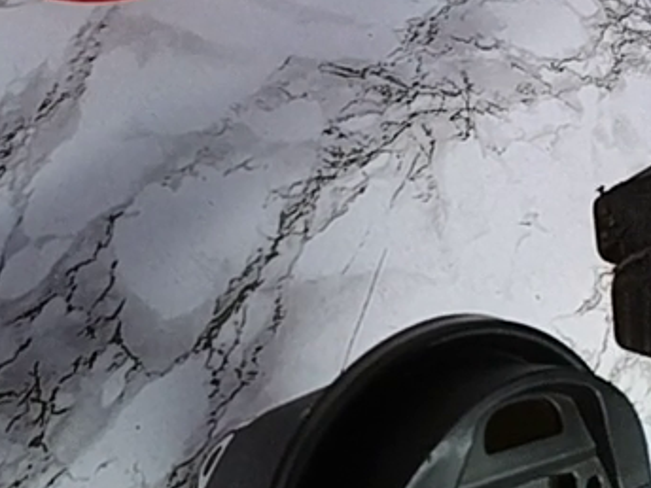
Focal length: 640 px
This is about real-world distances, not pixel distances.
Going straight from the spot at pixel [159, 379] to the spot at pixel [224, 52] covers 12.6 cm.
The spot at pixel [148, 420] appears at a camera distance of 19.0 cm.
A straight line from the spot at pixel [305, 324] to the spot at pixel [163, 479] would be 7.3 cm long.
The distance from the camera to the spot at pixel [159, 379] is 19.5 cm.
